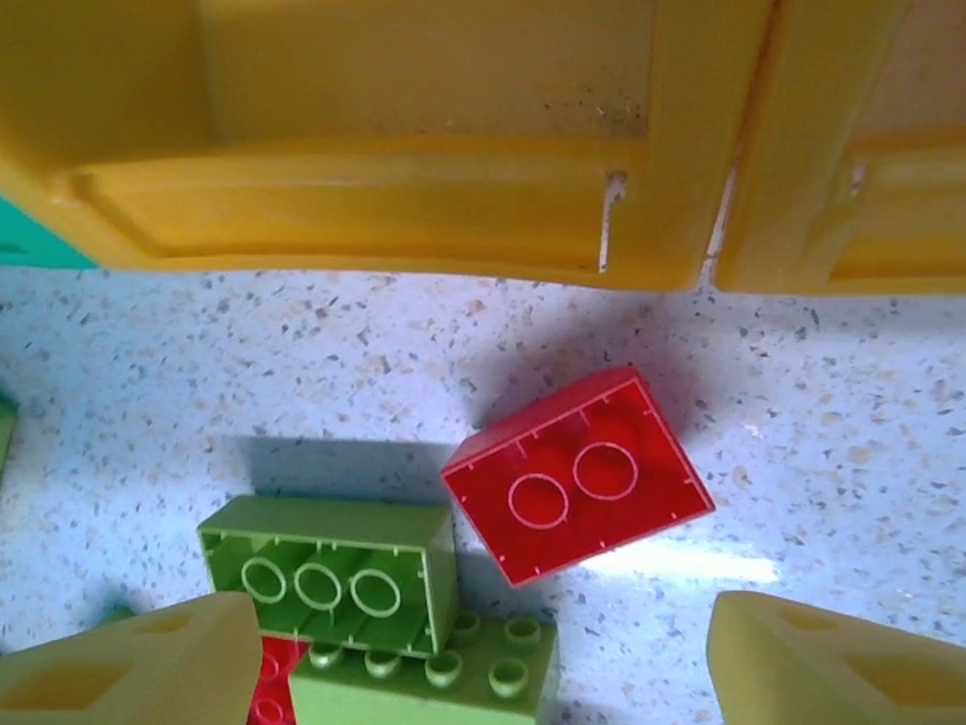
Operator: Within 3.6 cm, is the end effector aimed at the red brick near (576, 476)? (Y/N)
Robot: Y.
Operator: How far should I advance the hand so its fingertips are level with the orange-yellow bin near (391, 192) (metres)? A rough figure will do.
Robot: Approx. 0.04 m.
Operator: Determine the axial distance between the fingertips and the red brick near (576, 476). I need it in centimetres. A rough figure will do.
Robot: Approx. 4 cm.
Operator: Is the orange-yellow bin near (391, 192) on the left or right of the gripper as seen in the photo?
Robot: Left.
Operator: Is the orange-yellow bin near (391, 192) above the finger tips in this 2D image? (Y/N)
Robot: Y.
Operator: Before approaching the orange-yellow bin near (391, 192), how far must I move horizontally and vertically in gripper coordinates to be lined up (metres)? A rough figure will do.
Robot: Left by 0.01 m / up by 0.06 m.
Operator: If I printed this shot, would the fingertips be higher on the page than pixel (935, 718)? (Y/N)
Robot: Y.
